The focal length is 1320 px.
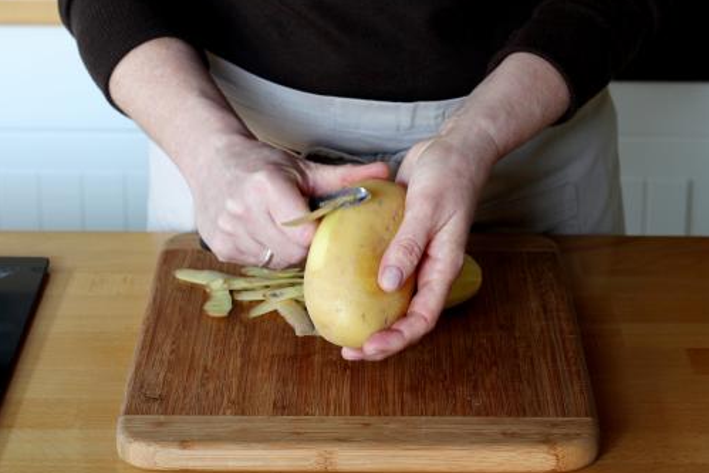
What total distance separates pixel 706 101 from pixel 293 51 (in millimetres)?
952

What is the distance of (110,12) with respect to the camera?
1151 millimetres

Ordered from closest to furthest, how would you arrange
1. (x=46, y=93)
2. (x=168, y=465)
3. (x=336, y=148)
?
(x=168, y=465) < (x=336, y=148) < (x=46, y=93)

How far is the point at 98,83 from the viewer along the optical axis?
3.78 ft

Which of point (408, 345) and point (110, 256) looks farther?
point (110, 256)

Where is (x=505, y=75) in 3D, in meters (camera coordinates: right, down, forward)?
(0.12, -0.13, 1.07)

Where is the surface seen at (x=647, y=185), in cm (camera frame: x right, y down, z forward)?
(45, -8, 205)

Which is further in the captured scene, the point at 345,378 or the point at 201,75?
the point at 201,75

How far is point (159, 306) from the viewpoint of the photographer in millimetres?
1042

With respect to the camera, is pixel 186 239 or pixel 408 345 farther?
pixel 186 239

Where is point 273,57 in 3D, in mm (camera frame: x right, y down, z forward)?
(-76, -169, 1246)

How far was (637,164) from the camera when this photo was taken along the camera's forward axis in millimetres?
2038

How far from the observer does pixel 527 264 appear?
112cm

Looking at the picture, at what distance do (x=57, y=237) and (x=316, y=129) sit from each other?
26 centimetres

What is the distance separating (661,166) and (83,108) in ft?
2.87

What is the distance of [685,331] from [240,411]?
1.22 ft

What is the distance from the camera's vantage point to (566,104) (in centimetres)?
110

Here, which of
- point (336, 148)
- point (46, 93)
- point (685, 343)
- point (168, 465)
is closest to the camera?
point (168, 465)

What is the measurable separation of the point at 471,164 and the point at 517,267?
0.15 meters

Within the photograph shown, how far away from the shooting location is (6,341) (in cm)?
103

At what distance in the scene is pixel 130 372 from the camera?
958 mm

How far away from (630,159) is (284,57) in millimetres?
937

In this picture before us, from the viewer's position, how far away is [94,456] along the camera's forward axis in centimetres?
89
